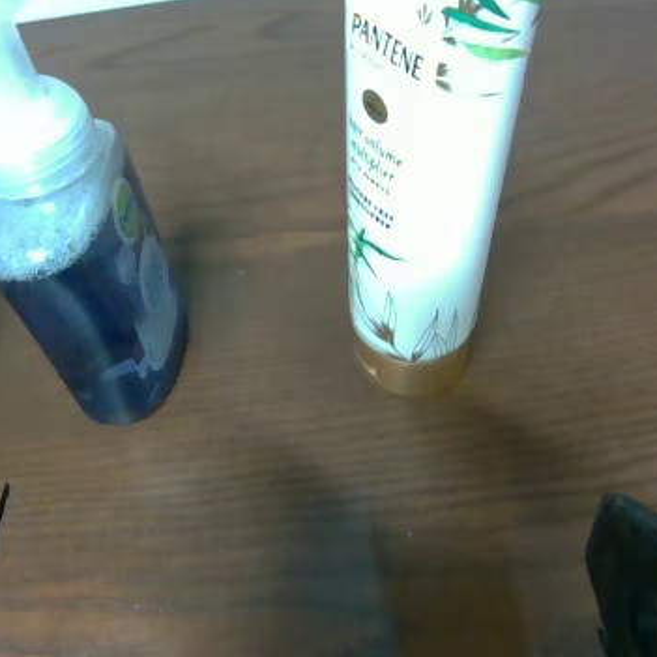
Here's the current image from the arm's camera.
Query: With a tolerance of 0.05 m, is the gripper pointed at the white Pantene tube at pixel (437,40)? Write 1 for yes and 0 for no.
Result: 0
Query: How far to the side of the end effector does the foam pump bottle lie?
Result: left by 0.071 m
Query: What vertical jog, in the end effector's frame, puts the fingertips in line with the foam pump bottle?
Result: up by 0.018 m
Query: How far in the gripper's pointing direction does the foam pump bottle lie beyond the fingertips?
Result: 0.111 m
